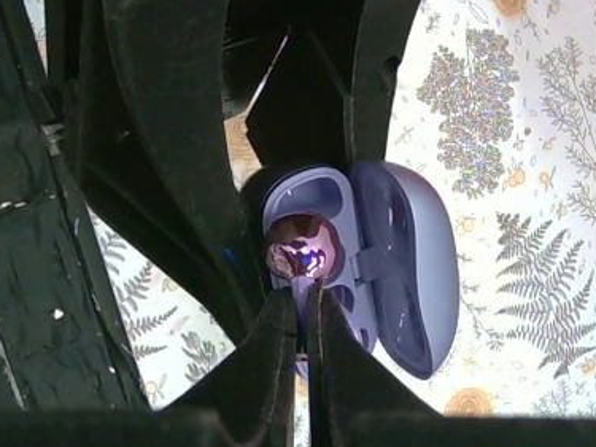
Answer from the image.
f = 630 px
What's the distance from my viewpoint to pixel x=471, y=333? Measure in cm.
That's 50.2 cm.

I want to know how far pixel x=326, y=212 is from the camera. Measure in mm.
159 mm.

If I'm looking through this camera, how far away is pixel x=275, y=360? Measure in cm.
It's 9.7 cm away.

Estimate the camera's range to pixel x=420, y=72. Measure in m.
0.469 m from the camera.

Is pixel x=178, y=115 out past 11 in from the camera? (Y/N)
N.

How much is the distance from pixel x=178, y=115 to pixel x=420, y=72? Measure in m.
0.376 m or so.

